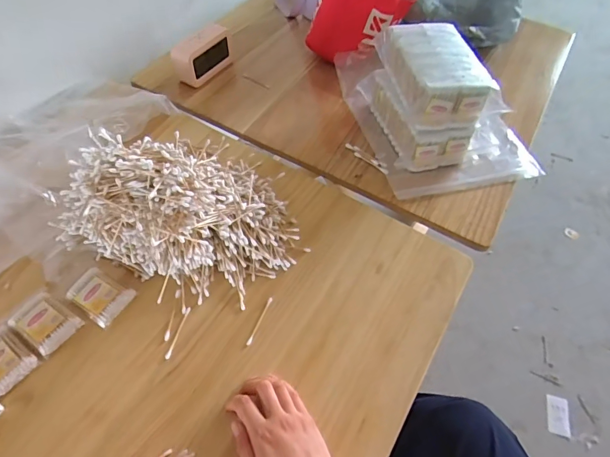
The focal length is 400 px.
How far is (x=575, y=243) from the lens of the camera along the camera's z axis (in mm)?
1406

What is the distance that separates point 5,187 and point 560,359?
1322mm

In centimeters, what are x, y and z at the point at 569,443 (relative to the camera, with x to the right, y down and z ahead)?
(65.5, 53.2, 99.6)

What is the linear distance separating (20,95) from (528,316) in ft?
4.424

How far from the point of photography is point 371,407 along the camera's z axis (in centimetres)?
49.9

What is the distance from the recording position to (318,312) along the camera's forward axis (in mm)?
566

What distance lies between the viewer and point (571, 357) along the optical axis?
1107 millimetres

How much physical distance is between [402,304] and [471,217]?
0.216m

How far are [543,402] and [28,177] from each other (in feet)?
4.079

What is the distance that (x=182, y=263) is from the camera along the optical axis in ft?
1.739

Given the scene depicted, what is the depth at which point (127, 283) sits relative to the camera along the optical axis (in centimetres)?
57.0

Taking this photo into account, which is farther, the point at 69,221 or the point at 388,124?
the point at 388,124

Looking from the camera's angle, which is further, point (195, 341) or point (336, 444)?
point (195, 341)

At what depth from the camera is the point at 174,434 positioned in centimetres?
47.2

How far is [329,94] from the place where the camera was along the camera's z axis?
85.5 centimetres

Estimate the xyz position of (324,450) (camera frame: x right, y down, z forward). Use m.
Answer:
(0.022, 0.250, 0.453)

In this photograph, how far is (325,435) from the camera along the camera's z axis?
1.544 ft

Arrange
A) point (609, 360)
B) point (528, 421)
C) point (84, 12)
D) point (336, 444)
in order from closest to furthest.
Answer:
point (336, 444), point (84, 12), point (528, 421), point (609, 360)

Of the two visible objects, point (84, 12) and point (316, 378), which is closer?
point (316, 378)

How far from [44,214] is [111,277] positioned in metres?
0.148

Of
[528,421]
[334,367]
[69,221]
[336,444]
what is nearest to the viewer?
[336,444]

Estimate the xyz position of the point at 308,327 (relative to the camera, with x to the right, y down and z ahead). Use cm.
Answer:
(0.4, 13.6, 55.3)

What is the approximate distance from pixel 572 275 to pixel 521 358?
0.393m
